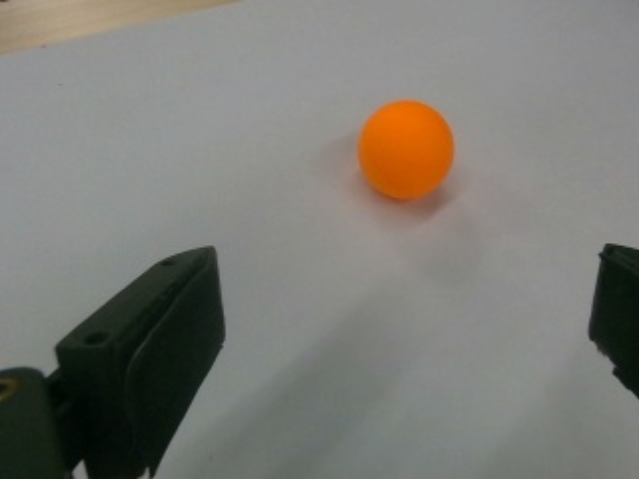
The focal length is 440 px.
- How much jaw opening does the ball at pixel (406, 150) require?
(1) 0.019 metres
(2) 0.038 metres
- (2)
